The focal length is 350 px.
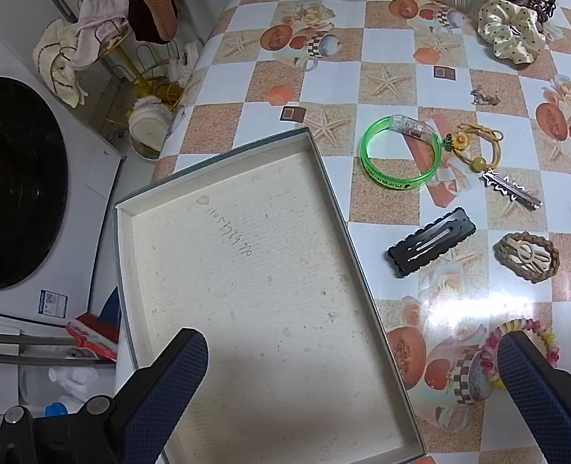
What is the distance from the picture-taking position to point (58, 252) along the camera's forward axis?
2.740ft

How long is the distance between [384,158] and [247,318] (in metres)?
0.19

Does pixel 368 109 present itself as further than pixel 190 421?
Yes

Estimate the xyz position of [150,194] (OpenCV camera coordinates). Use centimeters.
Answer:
(-13.6, -3.7, 32.6)

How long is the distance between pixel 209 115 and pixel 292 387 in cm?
29.5

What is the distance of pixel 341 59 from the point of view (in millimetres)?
366

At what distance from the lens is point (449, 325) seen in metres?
0.26

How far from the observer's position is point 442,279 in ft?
0.88

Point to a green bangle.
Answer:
(399, 153)

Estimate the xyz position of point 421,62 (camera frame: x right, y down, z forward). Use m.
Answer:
(0.148, -0.197, 0.342)

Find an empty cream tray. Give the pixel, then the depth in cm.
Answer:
(256, 286), 29.7 cm

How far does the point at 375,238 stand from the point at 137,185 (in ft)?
3.26

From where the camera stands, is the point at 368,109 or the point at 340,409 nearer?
the point at 340,409

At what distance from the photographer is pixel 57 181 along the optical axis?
81.3cm

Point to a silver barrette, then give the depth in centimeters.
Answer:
(511, 186), 27.2 centimeters

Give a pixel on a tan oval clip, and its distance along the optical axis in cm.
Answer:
(526, 256), 25.2 cm

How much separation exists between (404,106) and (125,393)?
0.34 m

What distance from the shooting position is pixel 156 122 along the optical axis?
0.87m

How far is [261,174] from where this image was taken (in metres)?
0.33

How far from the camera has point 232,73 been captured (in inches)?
15.36

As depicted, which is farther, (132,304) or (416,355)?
(132,304)

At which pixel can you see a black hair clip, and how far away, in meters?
(430,241), 0.275 meters
